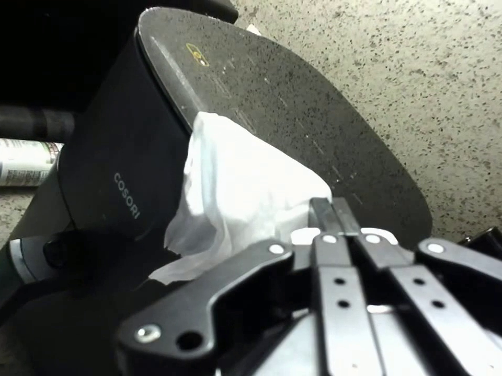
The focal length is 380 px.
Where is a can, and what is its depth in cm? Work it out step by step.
Position in the image: (14, 161)
Opposite edges: (17, 186), (21, 140)
Apparent span = sqrt((21 - 17)**2 + (186 - 140)**2) = 46 px
True span ~ 5.2 cm
Depth = focal length * true span / apparent span = 380 * 5.2 / 46 = 43.0 cm
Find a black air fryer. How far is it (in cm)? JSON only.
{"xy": [63, 282], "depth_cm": 26.1}
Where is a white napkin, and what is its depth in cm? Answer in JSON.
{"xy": [249, 191], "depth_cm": 17.0}
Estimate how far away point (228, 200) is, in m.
0.170
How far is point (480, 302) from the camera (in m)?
0.105
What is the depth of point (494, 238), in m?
0.280
